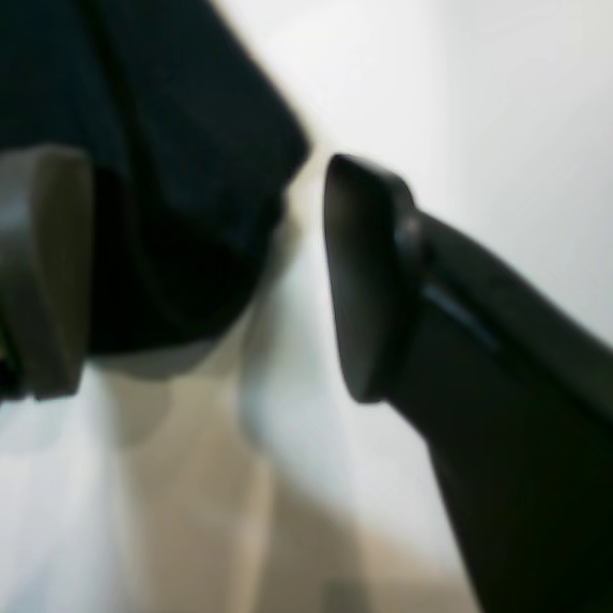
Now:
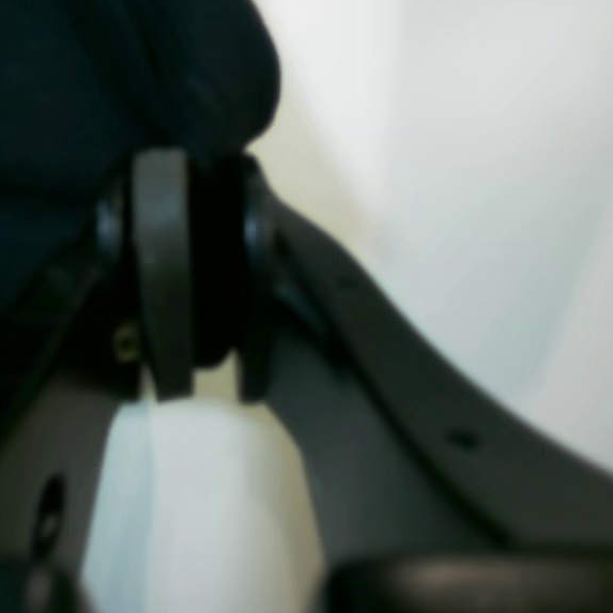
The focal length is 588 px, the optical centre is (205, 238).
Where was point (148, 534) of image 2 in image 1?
out of view
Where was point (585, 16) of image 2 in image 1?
out of view
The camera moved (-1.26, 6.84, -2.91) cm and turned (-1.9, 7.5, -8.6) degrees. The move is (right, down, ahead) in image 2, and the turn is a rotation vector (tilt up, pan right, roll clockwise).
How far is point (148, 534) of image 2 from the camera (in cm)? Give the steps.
In image 1: out of view, so can't triangulate
Estimated depth ~ 14.6 cm
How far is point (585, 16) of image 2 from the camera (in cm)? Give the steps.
In image 1: out of view, so can't triangulate
Estimated depth ~ 18.2 cm
